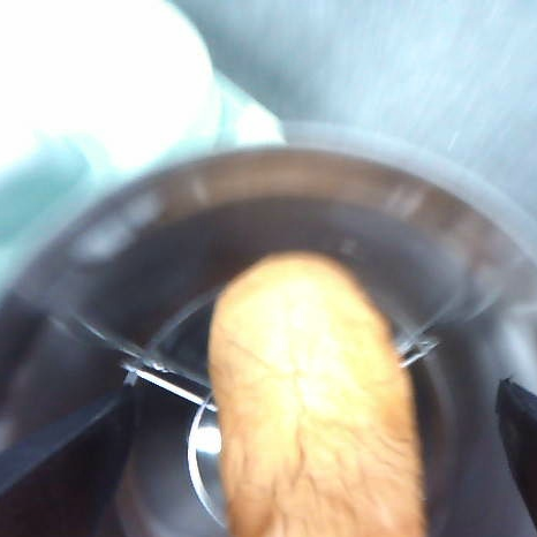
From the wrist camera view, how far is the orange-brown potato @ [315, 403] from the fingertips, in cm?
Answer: 0.2
